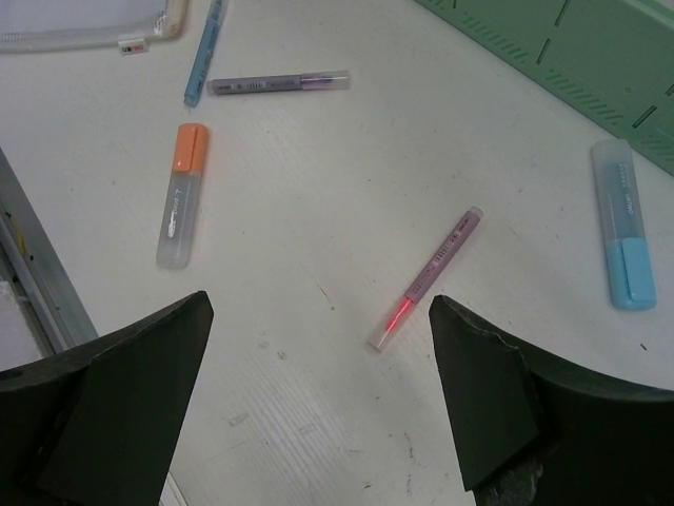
Relative to my fingertips, how far to the side is the orange-capped highlighter near (181, 208)?
From here, 4.5in to the left.
Advance the TCP 10in along its approach direction: would it remain short of the orange-capped highlighter near (181, 208)?
no
Are my fingertips within 10in of the pink pen near (471, 218)?
yes
